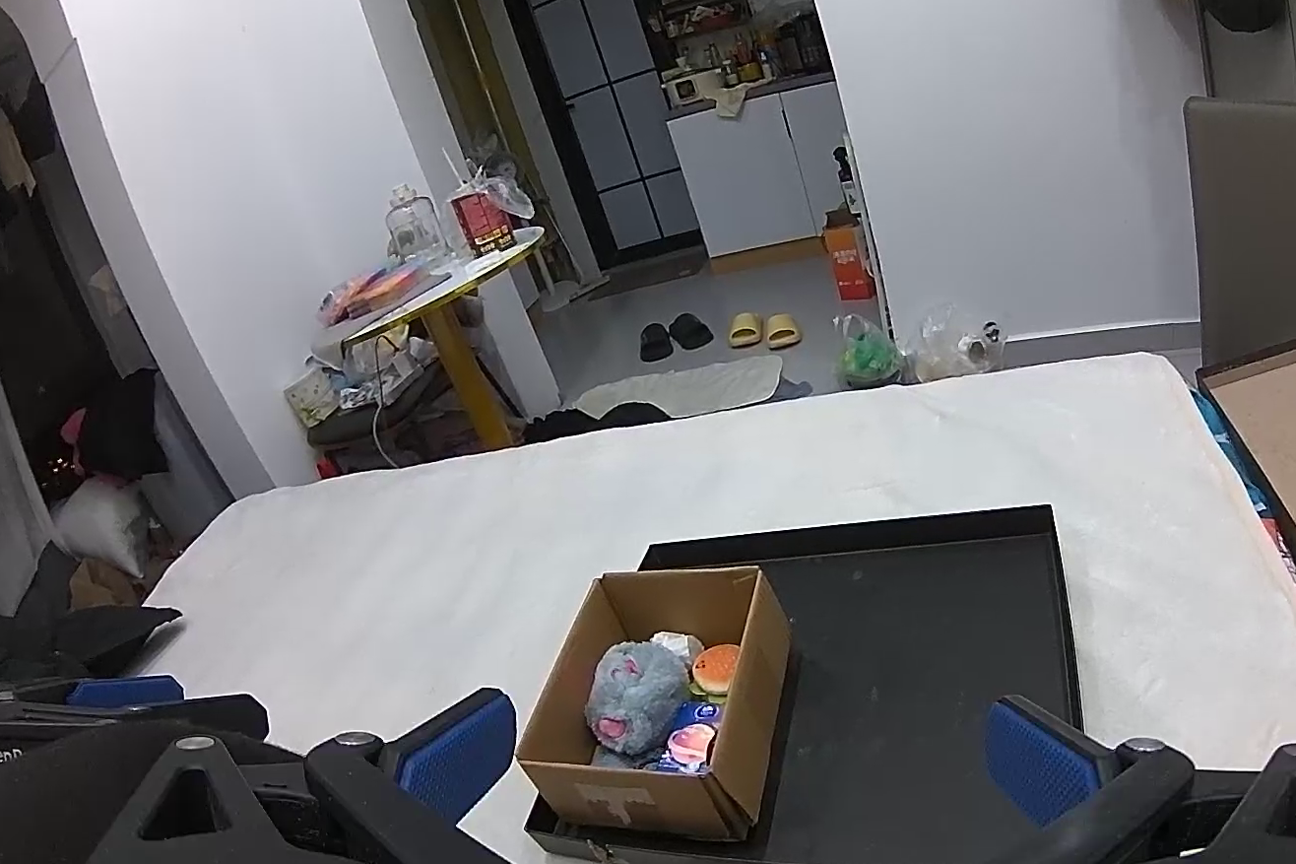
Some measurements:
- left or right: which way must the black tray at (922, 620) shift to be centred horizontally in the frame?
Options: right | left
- left
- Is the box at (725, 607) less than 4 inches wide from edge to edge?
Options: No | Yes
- No
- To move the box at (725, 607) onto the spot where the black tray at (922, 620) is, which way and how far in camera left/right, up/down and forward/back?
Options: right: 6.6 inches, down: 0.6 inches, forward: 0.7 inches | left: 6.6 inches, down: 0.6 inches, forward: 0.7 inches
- right: 6.6 inches, down: 0.6 inches, forward: 0.7 inches
